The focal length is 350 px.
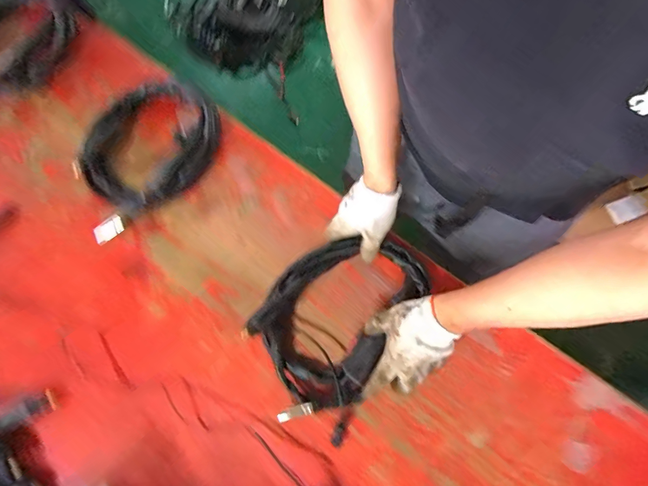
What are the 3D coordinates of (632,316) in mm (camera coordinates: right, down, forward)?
(281, 67, 320)

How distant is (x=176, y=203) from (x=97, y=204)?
0.14 m

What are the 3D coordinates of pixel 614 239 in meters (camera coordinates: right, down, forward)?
(0.277, -0.003, 0.334)

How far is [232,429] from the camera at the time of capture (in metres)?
0.55

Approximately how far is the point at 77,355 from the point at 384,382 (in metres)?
0.51

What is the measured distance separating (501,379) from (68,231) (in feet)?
2.57

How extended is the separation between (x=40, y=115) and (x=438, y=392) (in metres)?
1.00

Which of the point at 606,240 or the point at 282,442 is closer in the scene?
the point at 606,240

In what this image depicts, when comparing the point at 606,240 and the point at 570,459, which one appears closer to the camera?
the point at 606,240

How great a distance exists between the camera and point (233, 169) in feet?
2.22

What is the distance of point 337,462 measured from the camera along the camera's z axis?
0.54m

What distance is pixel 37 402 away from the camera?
1.831 feet

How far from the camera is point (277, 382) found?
57.1 centimetres

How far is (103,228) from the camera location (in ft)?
1.99

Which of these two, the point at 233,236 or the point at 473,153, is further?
the point at 233,236

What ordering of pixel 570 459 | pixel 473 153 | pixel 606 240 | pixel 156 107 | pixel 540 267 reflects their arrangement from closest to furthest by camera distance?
pixel 606 240 → pixel 540 267 → pixel 473 153 → pixel 570 459 → pixel 156 107

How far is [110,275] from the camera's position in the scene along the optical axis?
625mm

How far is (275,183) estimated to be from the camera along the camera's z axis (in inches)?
26.46

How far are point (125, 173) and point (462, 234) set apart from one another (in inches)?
24.73

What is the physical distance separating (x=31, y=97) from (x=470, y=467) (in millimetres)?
1077

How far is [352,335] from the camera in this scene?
1.907 ft

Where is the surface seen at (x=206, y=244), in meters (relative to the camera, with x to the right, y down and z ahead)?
(-0.213, 0.002, 0.638)

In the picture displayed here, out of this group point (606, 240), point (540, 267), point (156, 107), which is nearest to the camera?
point (606, 240)
